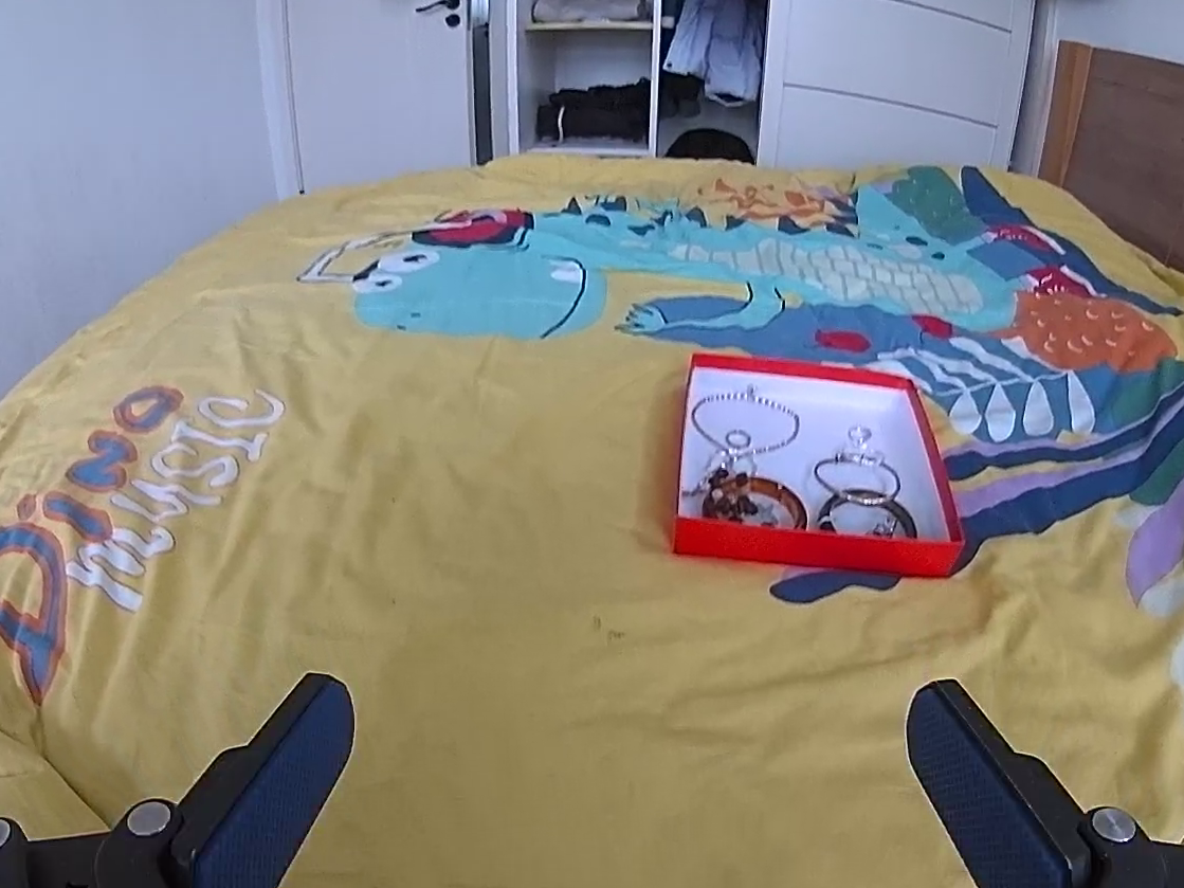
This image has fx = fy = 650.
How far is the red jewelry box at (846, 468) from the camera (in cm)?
52.6
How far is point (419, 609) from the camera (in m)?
0.401
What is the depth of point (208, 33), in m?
1.500
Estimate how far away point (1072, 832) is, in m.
0.060
